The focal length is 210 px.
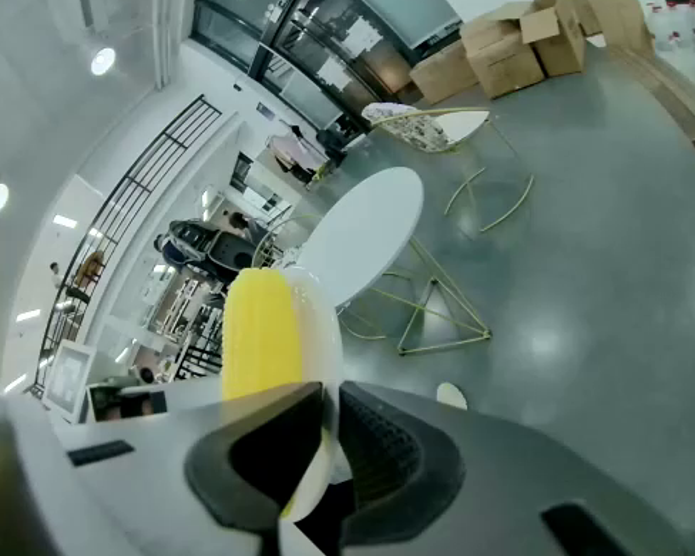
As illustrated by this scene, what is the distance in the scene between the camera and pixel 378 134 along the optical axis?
3.318 m

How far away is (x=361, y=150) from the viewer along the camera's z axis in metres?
3.473

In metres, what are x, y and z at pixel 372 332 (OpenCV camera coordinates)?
(0.142, 0.309, 1.190)

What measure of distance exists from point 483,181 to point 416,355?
1.105 m

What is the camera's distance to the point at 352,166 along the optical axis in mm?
3335

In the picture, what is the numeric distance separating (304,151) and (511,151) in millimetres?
3835

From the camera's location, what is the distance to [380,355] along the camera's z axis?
106.7cm

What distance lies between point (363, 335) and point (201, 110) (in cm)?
599.8

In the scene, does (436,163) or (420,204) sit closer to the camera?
(420,204)

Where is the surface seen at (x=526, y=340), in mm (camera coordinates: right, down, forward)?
(645, 218, 640)

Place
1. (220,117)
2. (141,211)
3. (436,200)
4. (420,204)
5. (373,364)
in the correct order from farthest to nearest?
(220,117) > (141,211) > (436,200) > (373,364) > (420,204)

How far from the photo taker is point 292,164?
4213mm

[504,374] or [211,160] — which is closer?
[504,374]

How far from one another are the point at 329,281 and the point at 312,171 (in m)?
4.399

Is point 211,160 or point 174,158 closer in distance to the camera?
point 174,158

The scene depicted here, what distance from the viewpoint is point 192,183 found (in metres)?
3.911

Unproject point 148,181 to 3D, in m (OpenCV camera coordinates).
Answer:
(-4.094, -2.045, 3.261)

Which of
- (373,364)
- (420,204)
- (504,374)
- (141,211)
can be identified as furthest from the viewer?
(141,211)

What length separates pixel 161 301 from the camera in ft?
12.421

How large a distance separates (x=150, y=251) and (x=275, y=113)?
3950 mm

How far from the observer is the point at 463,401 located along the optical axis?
0.672 m

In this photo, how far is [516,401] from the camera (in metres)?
0.557

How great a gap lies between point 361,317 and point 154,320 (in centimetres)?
493.3
